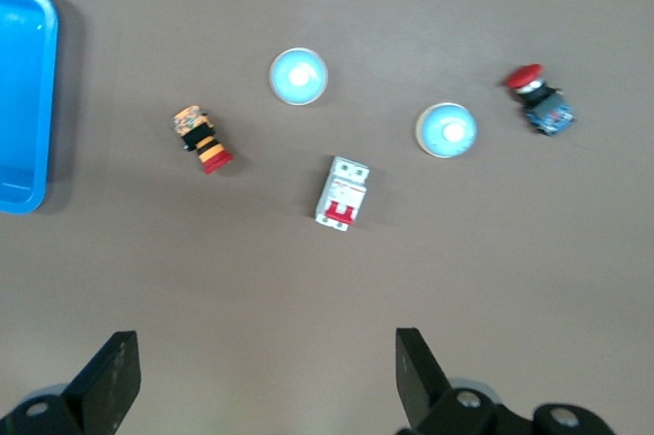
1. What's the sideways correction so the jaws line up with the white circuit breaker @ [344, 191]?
Right by 2.6 inches
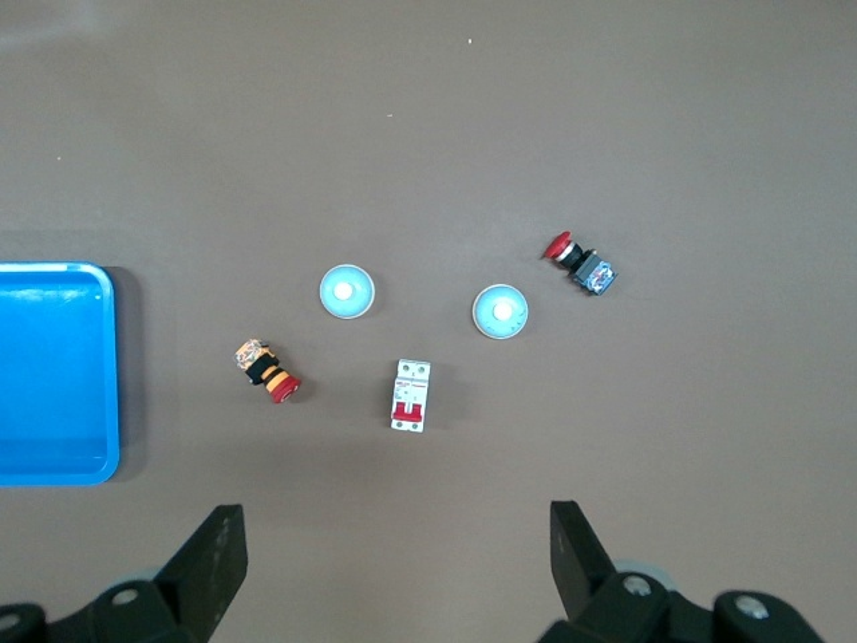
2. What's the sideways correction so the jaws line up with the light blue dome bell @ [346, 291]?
Left by 3.2 inches
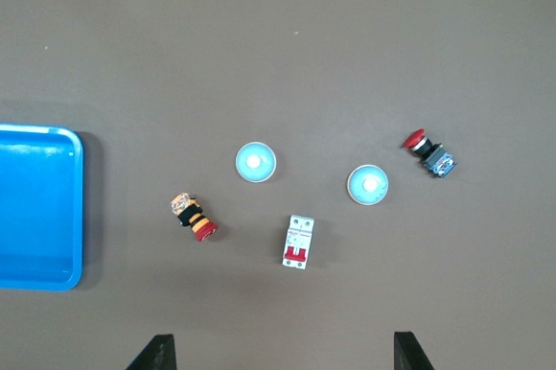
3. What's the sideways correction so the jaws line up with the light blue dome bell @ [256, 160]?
Left by 2.5 inches
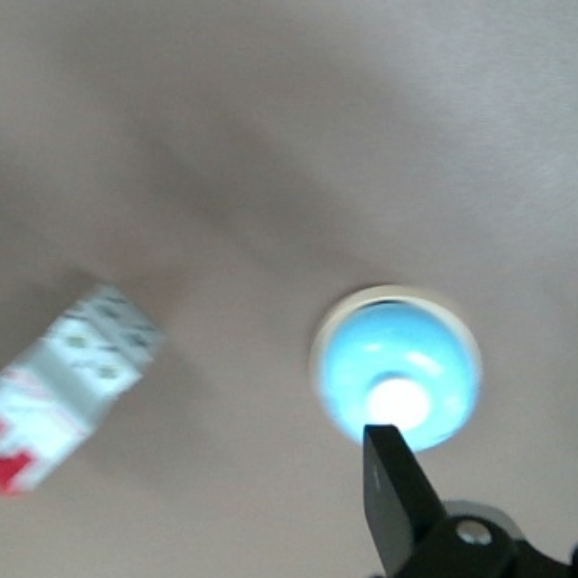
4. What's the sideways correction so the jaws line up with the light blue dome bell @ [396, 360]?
Right by 3.1 inches
